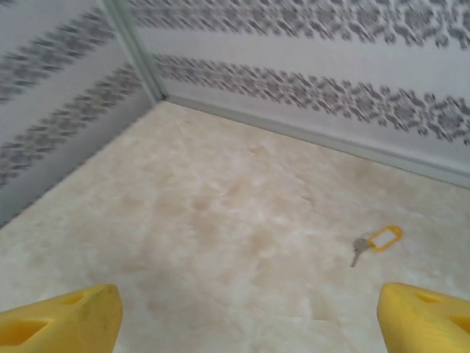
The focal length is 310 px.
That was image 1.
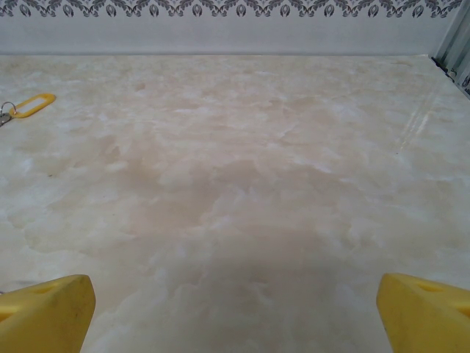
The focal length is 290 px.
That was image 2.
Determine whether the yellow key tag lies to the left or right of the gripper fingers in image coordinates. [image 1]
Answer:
Right
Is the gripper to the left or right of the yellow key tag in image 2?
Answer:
Right
